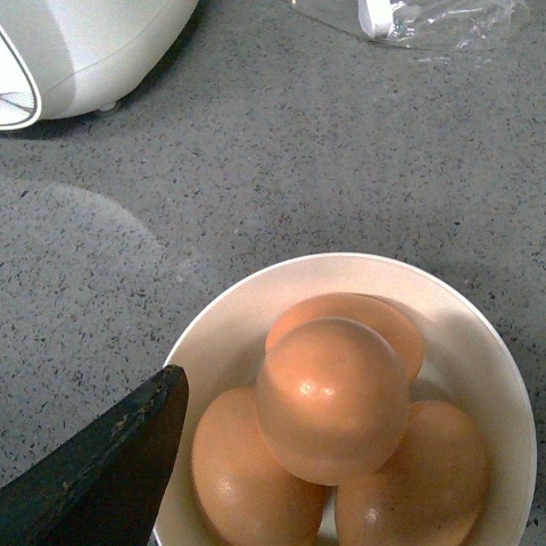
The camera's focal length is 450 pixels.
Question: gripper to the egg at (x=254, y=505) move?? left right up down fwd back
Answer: Shift 2.8 cm to the left, 5.1 cm down and 0.3 cm forward.

